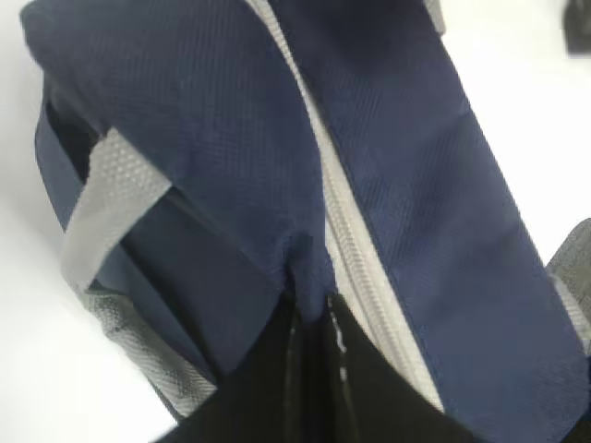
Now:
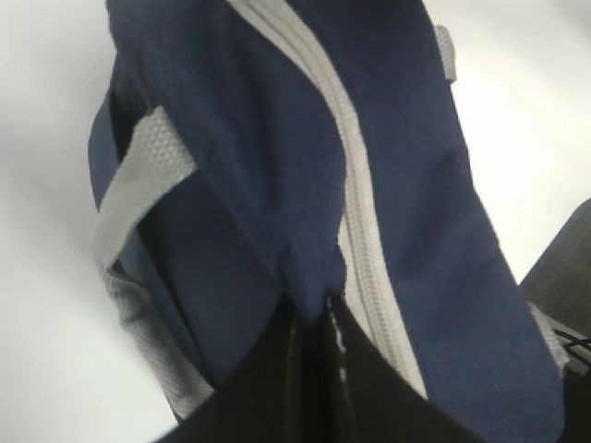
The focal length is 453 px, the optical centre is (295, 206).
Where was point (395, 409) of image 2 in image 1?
on the gripper
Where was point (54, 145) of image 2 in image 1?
[14, 141]
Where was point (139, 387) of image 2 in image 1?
[108, 420]
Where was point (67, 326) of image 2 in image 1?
[25, 351]
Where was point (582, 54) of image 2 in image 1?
[584, 68]
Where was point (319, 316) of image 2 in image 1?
on the gripper
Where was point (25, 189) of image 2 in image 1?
out of view
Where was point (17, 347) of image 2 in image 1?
out of view
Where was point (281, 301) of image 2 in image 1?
on the gripper
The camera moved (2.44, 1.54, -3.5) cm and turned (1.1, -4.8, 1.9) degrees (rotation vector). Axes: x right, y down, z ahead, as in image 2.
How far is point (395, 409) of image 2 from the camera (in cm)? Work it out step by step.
Match in image 1: it moves with the camera, so can't triangulate
Depth ≈ 6.8 cm
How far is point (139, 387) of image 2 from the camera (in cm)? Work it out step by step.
Match in image 1: (108, 420)
Lens distortion: small
Corrected for the turn = (108, 420) rotated by (-1.1, 4.8, -1.9) degrees = (157, 430)
Disparity in y = 430 - 387 = 43 px
Pixels from centre = 430 - 206 = 224 px
Depth = (focal length * move down - pixels from centre * move ahead) / disparity = (453 * 1.54 - 224 * (-3.5)) / 43 = (697.62 - (-784)) / 43 = 1481.62 / 43 = 34.5 cm
